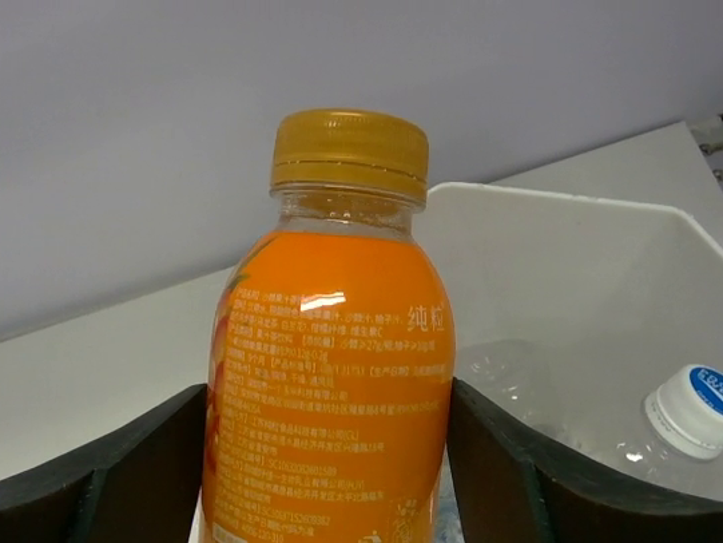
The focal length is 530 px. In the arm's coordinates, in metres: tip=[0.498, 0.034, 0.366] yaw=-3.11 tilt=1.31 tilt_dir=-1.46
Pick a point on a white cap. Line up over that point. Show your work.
White cap: pixel (702, 408)
Going straight down, the gripper lands at: (327, 393)
Error right in the image ≈ 0.115 m
Error up in the image ≈ 0.005 m (measured in the arm's xy plane; from this camera angle, the point appears below the landing spot)
Image right, in the arm's axes = (cos(yaw), sin(yaw)) = (cos(-3.11), sin(-3.11)) = (-1.000, -0.032)
Image up, in the arm's axes = (-sin(yaw), cos(yaw)) = (0.032, -1.000)
Move = error right * image right + error up * image up = 0.115 * (-1.000, -0.032) + 0.005 * (0.032, -1.000) = (-0.115, -0.009) m
Target = tip + move = (0.498, 0.034) + (-0.115, -0.009) = (0.383, 0.025) m
Length of the move = sqrt((-0.115)^2 + (-0.009)^2) = 0.115 m
Lined up before the move (within 0.02 m)? 0.115 >= 0.02, so no
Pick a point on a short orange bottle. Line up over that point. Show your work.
Short orange bottle: pixel (330, 389)
Going straight down, the gripper lands at: (327, 393)
Error right in the image ≈ 0.014 m
Error up in the image ≈ -0.011 m
Image right, in the arm's axes = (cos(yaw), sin(yaw)) = (cos(-3.11), sin(-3.11)) = (-1.000, -0.032)
Image up, in the arm's axes = (-sin(yaw), cos(yaw)) = (0.032, -1.000)
Move = error right * image right + error up * image up = 0.014 * (-1.000, -0.032) + (-0.011) * (0.032, -1.000) = (-0.014, 0.011) m
Target = tip + move = (0.498, 0.034) + (-0.014, 0.011) = (0.484, 0.045) m
Length of the move = sqrt((-0.014)^2 + 0.011^2) = 0.018 m
Lined up before the move (within 0.02 m)? 0.018 < 0.02, so yes
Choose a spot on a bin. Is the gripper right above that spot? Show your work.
Bin: pixel (611, 221)
Going straight down, the gripper lands at: (327, 393)
Error right in the image ≈ 0.094 m
Error up in the image ≈ 0.073 m
Image right, in the arm's axes = (cos(yaw), sin(yaw)) = (cos(-3.11), sin(-3.11)) = (-1.000, -0.032)
Image up, in the arm's axes = (-sin(yaw), cos(yaw)) = (0.032, -1.000)
Move = error right * image right + error up * image up = 0.094 * (-1.000, -0.032) + 0.073 * (0.032, -1.000) = (-0.092, -0.076) m
Target = tip + move = (0.498, 0.034) + (-0.092, -0.076) = (0.406, -0.042) m
Length of the move = sqrt((-0.092)^2 + (-0.076)^2) = 0.119 m
Lined up (within 0.02 m)? 0.119 >= 0.02, so no
